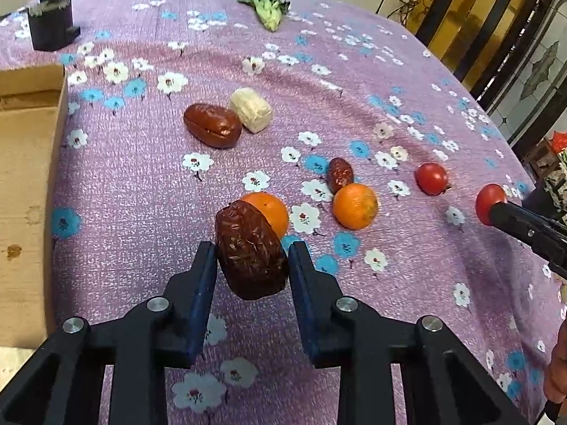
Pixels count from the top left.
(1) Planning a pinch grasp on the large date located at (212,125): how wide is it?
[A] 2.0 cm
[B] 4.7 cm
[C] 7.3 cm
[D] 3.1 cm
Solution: D
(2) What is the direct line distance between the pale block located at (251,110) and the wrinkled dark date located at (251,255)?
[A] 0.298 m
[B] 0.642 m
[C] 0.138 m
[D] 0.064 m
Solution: C
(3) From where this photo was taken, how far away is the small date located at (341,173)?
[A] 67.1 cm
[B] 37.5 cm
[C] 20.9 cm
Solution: C
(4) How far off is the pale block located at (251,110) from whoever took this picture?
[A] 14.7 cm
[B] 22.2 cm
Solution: B
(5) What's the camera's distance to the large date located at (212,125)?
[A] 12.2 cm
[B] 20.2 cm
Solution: B
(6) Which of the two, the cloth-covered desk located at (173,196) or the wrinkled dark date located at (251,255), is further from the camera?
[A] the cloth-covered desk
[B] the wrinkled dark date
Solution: A
